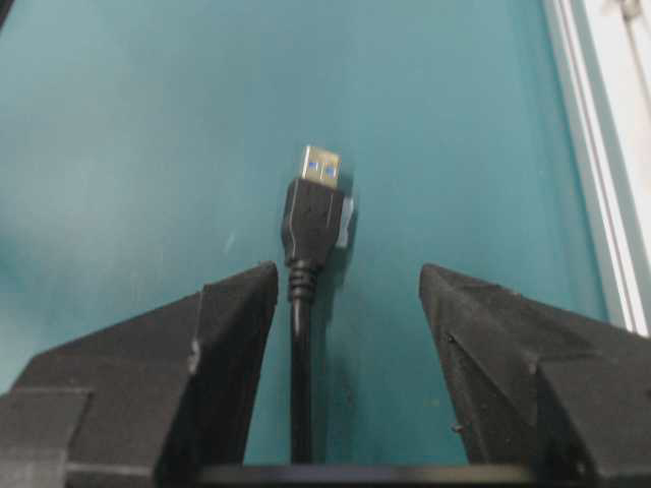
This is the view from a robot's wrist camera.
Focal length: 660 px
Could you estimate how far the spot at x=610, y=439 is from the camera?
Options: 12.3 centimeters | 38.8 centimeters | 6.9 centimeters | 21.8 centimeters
6.9 centimeters
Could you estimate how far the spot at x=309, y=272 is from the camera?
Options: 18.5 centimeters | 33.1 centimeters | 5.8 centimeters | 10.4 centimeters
18.5 centimeters
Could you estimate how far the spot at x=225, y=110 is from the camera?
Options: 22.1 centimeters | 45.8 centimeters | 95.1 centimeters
22.1 centimeters
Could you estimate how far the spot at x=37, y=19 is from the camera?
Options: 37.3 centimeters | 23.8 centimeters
23.8 centimeters
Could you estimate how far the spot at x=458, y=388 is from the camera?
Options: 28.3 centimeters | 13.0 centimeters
13.0 centimeters
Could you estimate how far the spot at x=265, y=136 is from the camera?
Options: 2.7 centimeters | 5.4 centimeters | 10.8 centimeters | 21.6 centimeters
21.6 centimeters
